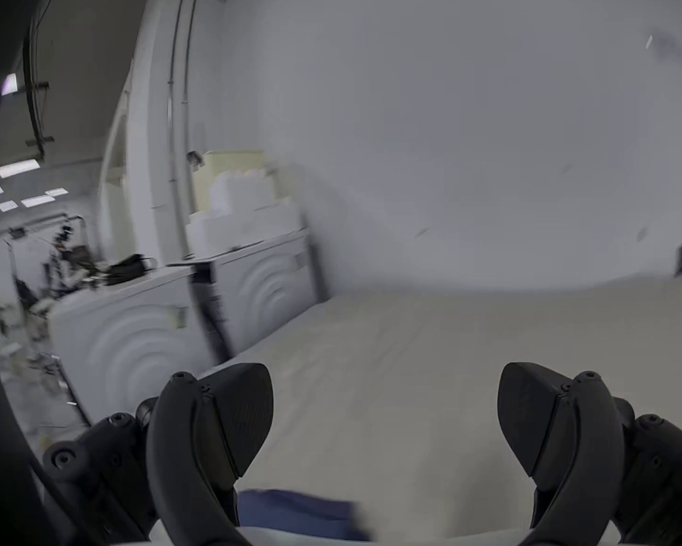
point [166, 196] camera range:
152.3 centimetres.
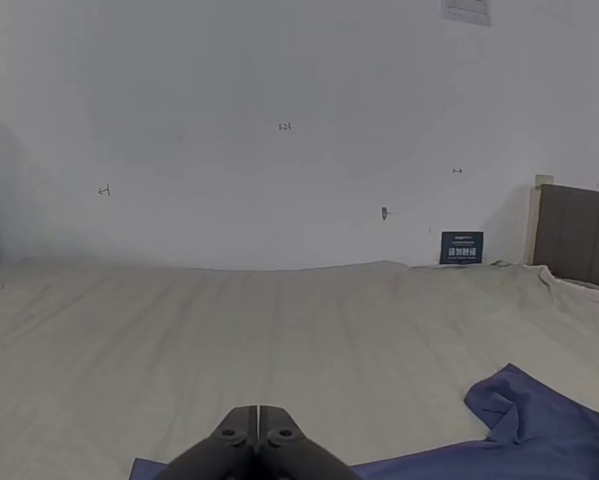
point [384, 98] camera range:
116.0 centimetres.
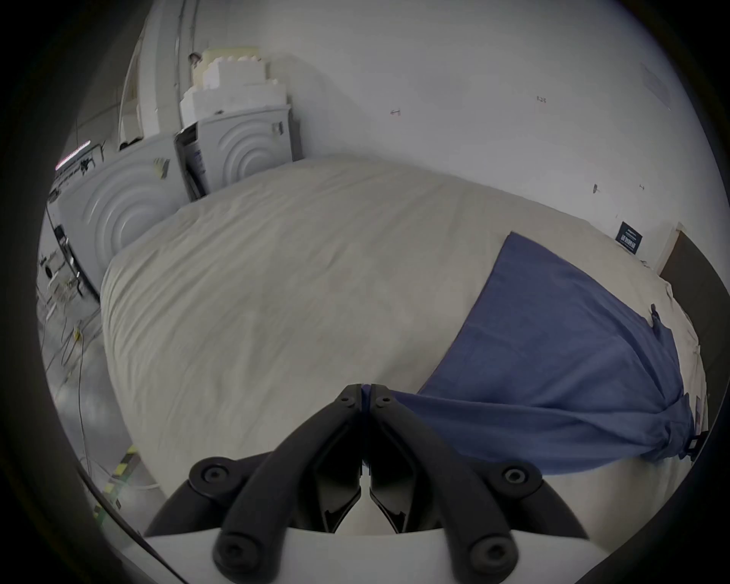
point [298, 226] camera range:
37.6 centimetres.
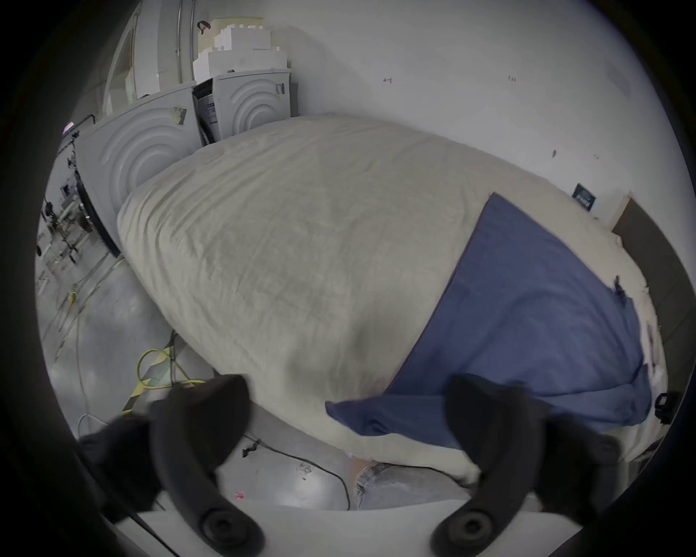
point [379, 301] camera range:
19.2 centimetres.
